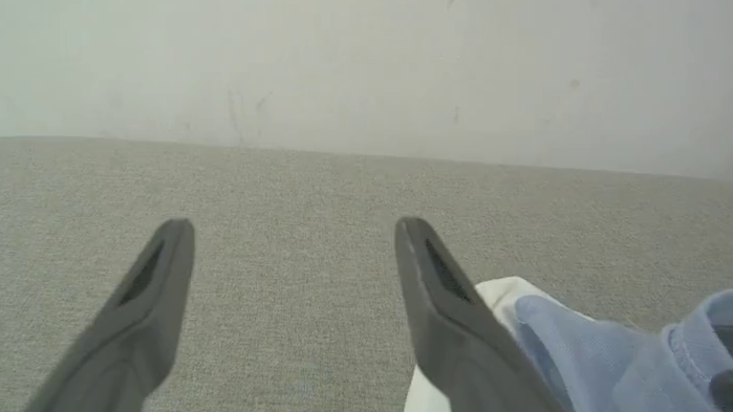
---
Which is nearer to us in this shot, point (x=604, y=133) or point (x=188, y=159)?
point (x=188, y=159)
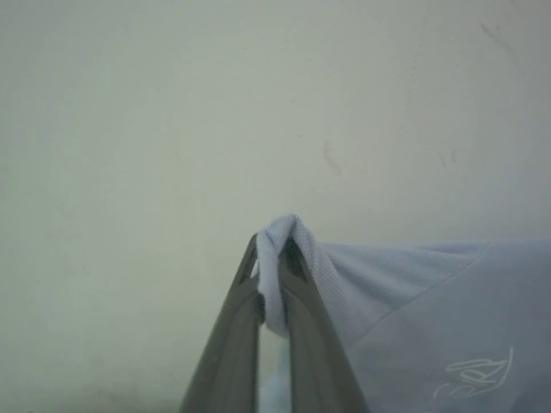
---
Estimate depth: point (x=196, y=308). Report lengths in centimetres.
34.8 centimetres
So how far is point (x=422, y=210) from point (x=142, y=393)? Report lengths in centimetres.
44.9 centimetres
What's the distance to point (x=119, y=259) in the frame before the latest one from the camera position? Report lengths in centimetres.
30.3 centimetres
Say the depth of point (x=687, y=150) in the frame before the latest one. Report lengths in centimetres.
65.1 centimetres
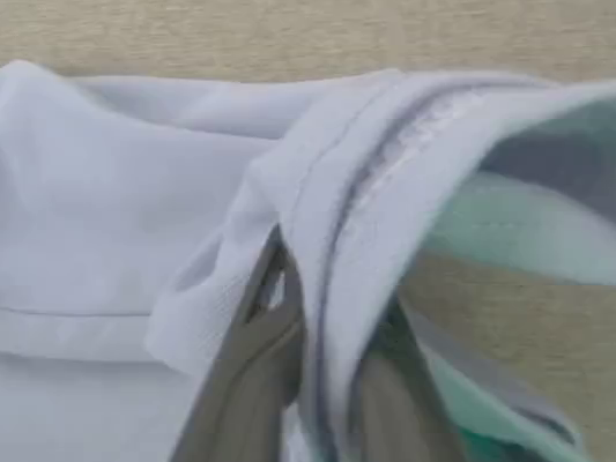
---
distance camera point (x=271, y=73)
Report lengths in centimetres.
20.9 centimetres
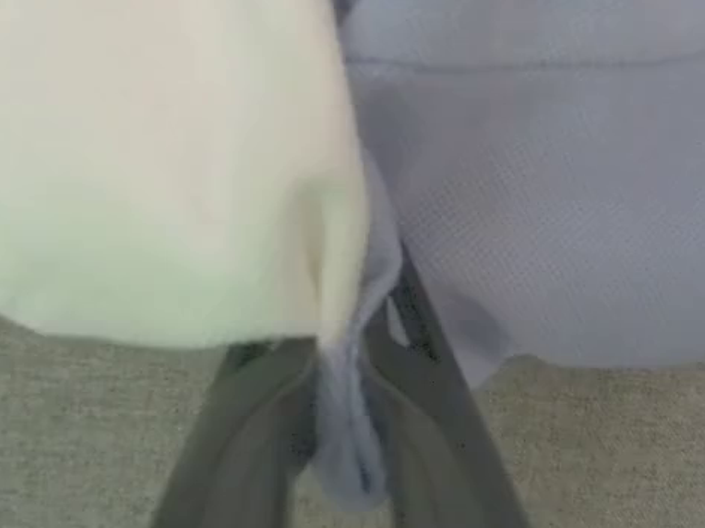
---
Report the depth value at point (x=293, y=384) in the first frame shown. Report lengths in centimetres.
24.5 centimetres
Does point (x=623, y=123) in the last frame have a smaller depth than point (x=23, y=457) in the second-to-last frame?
yes
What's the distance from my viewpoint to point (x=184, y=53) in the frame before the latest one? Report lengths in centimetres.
22.1 centimetres
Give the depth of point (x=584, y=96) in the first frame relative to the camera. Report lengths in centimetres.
60.7 centimetres
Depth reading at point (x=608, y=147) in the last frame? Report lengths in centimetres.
13.6 centimetres
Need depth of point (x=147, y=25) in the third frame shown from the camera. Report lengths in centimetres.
22.9 centimetres
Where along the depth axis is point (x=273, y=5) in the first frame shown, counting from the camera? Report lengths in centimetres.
53.4 centimetres
